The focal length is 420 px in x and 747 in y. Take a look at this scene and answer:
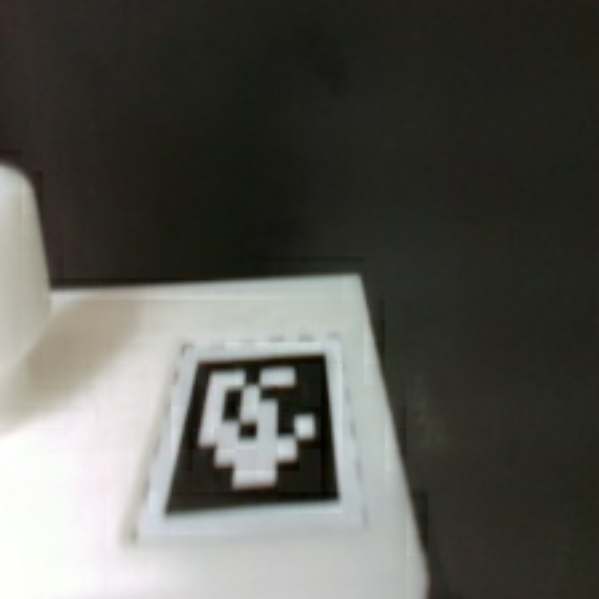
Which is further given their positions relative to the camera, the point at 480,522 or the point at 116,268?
the point at 480,522

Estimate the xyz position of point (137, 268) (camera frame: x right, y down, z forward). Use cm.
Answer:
(-5.2, -0.5, 13.3)

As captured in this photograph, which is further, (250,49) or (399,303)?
(399,303)

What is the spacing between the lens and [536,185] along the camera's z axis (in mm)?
133

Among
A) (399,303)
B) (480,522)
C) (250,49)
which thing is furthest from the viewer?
(480,522)

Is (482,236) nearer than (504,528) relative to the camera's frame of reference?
Yes

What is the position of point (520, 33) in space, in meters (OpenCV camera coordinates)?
(0.062, -0.042, 0.122)

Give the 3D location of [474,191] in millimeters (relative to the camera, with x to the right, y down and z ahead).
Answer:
(53, -18, 133)

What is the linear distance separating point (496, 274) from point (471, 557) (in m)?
0.069

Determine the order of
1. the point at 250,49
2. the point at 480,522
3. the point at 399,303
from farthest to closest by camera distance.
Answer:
the point at 480,522 → the point at 399,303 → the point at 250,49

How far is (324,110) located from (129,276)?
0.222 ft

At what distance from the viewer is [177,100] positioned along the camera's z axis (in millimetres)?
122

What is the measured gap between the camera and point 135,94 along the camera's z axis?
121 millimetres

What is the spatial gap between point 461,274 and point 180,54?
0.095 meters

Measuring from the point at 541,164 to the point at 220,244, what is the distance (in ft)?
0.331

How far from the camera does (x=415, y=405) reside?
151mm

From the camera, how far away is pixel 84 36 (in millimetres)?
116

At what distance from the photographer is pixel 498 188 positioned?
133 millimetres

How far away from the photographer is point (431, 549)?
16.7 cm

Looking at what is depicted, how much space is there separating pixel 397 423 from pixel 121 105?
107 millimetres

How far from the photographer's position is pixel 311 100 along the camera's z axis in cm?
12.3

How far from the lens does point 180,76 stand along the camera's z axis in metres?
0.120

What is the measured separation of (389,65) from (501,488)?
0.101 metres
